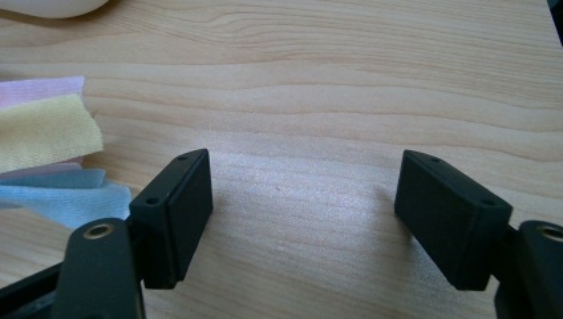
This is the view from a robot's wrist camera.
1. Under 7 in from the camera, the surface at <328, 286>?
Yes
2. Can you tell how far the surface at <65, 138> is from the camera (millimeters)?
Approx. 82 mm
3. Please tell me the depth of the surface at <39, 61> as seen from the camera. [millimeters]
Approx. 140 mm
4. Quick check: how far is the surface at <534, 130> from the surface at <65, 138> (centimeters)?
Approx. 17.4 cm
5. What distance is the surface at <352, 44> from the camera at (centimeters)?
Approx. 14.6 cm
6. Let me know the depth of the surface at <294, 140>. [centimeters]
Approx. 11.9 cm
